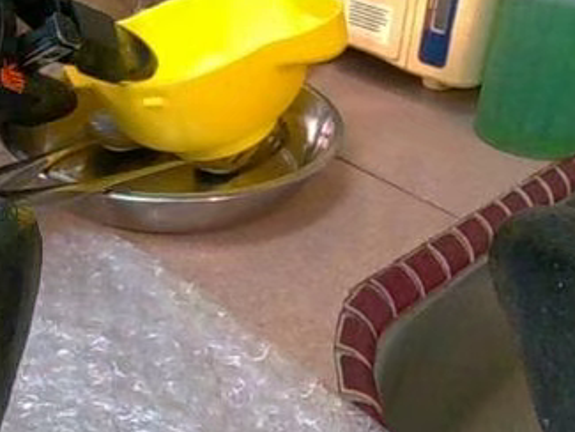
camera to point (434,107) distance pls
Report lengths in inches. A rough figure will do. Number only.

17

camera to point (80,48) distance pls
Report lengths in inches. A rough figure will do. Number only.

10

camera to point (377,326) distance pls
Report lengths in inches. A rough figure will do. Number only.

11

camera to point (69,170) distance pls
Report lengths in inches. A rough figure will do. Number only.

12

